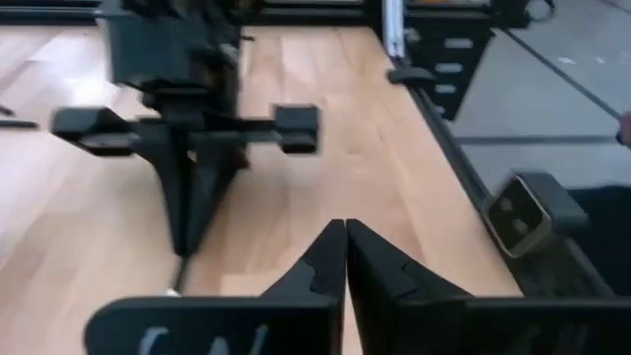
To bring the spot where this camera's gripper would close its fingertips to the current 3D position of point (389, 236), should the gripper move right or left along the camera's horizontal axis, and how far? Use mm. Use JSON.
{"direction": "right", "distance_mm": 43}

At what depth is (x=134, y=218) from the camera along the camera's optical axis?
0.237m

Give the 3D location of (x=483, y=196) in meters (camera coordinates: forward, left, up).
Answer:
(0.264, -0.137, -0.013)

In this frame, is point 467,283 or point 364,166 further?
point 364,166

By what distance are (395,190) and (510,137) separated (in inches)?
67.34

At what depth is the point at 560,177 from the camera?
58.12 inches

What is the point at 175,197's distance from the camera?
0.222 metres

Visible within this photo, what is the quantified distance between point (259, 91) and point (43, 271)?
25.6 cm

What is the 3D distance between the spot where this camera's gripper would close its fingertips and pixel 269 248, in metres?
0.126

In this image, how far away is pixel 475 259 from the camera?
0.225m

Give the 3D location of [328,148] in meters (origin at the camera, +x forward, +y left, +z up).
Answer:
(0.303, -0.010, 0.030)

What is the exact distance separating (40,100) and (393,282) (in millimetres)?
429

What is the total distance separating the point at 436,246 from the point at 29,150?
14.04 inches

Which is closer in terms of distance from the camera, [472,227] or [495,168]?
[472,227]

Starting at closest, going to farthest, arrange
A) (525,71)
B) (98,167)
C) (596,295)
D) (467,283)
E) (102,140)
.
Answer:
1. (596,295)
2. (467,283)
3. (102,140)
4. (98,167)
5. (525,71)

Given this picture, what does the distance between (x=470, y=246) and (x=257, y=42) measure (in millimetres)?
393

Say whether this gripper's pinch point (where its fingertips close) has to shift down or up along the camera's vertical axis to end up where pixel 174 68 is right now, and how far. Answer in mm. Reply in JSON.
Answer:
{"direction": "up", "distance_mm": 84}

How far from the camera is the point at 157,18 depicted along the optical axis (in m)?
0.176

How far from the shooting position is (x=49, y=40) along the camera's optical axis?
0.438 m

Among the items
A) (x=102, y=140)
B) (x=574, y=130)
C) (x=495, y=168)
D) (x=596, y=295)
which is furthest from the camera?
(x=574, y=130)

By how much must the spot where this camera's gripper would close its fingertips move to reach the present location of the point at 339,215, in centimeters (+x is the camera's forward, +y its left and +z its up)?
(13.8, -0.7, -0.8)

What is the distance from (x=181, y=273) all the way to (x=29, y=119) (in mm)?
255

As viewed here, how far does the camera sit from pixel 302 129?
0.225 m

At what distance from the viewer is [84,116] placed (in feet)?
0.758

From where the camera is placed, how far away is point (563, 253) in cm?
18.5

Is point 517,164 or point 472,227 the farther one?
point 517,164

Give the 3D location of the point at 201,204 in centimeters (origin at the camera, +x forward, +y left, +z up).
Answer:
(22.7, 8.3, -1.7)
